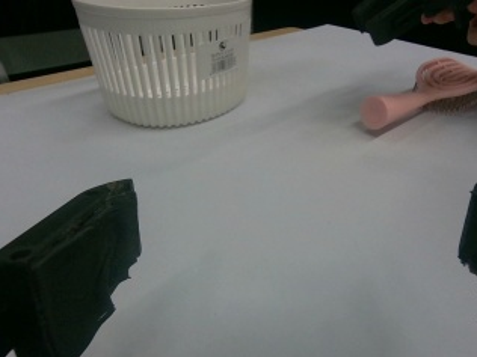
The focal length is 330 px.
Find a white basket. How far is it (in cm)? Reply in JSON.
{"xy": [168, 45], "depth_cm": 25.6}
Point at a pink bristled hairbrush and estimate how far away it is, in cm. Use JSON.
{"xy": [452, 86], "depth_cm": 35.4}
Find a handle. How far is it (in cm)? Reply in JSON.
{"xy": [385, 109], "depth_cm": 29.6}
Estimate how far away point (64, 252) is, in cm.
6.1
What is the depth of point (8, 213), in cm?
20.6
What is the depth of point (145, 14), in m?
0.238
